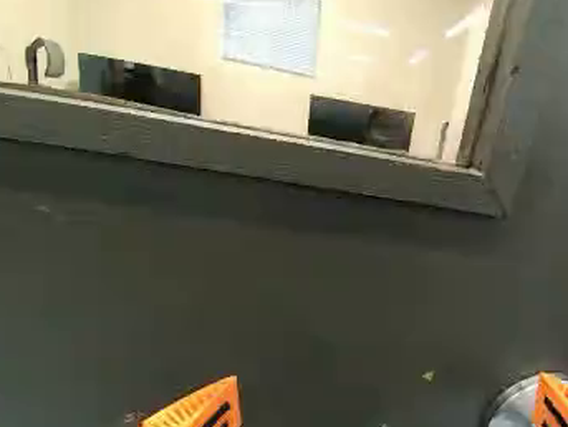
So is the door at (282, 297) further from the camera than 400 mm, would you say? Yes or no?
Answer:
no
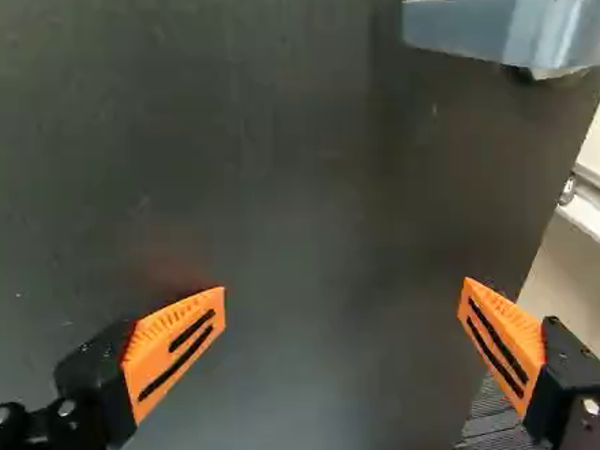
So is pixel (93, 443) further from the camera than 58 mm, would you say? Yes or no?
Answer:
yes
